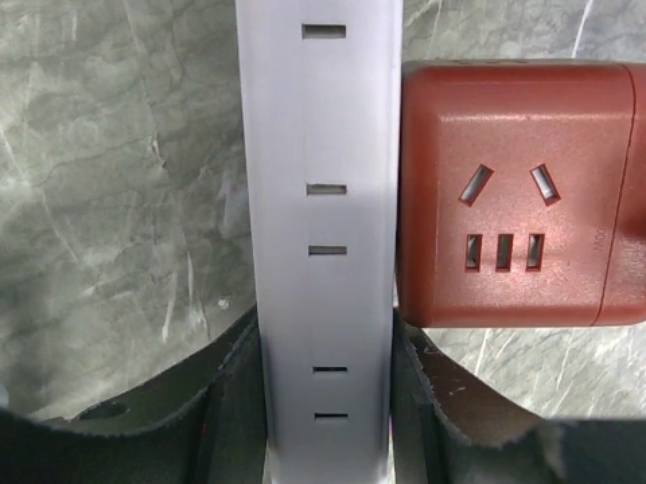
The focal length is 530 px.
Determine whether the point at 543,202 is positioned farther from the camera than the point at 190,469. Yes.
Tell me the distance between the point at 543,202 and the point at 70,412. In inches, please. It comes to 6.0 in.
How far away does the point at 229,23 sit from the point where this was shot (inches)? Depth: 6.2 in.
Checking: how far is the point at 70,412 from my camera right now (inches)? 6.7 in, roughly.
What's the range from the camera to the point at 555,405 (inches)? Depth: 12.3 in.
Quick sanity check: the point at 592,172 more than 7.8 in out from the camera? No.
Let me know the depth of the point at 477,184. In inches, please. It's roughly 4.0 in from the lens.
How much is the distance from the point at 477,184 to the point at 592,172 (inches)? 0.9 in or so.
